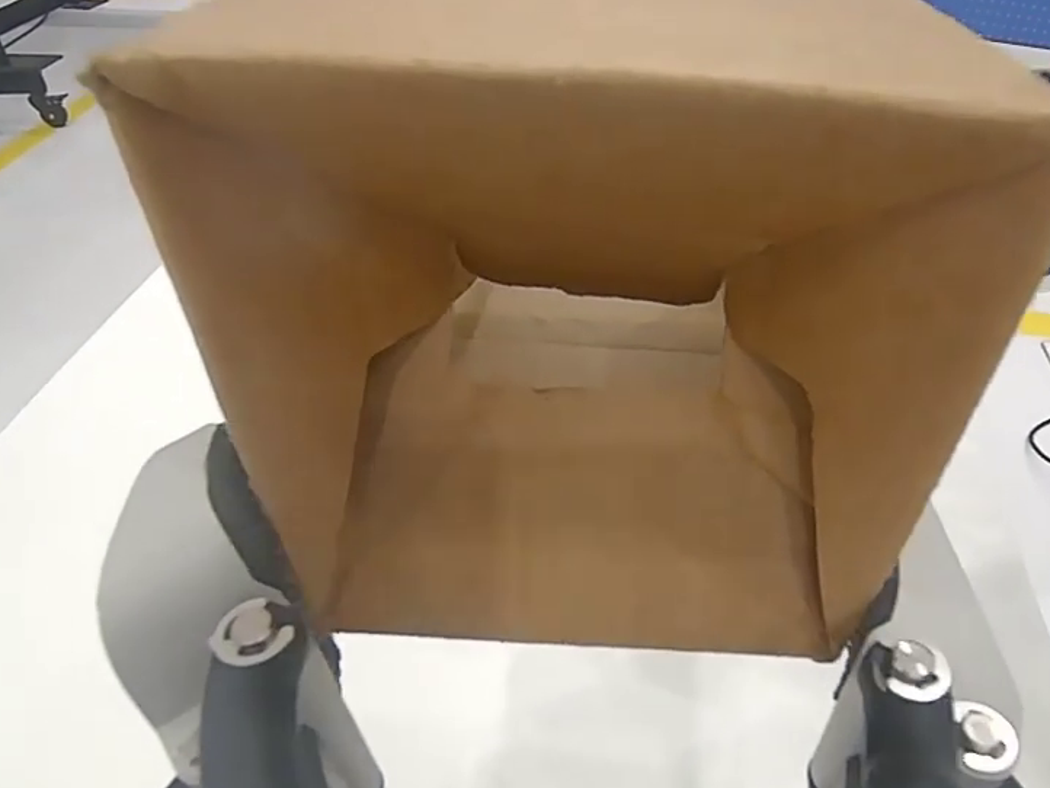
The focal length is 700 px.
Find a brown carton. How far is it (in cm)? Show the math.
Location: (413, 173)
Edge pixels: (166, 264), (1019, 316)
Size in pixels = sqrt((1019 - 166)^2 + (316 - 264)^2) = 855 px
Physical size: about 8.4 cm
Distance from the camera = focal length * physical size / size in pixels = 700 * 8.4 / 855 = 6.9 cm
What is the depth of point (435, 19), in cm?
6.6
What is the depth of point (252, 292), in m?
0.075
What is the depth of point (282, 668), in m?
0.081
